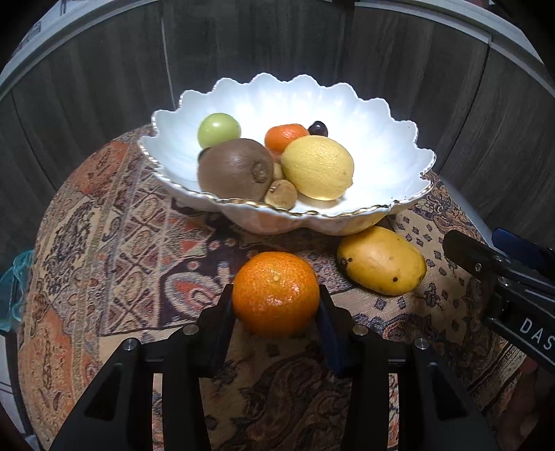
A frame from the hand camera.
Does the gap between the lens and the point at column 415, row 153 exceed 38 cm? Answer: no
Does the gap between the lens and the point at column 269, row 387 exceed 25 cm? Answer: no
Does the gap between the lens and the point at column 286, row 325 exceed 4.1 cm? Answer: yes
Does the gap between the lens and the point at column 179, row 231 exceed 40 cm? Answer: no
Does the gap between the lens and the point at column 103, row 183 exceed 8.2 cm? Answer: yes
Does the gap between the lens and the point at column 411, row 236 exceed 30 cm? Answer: no
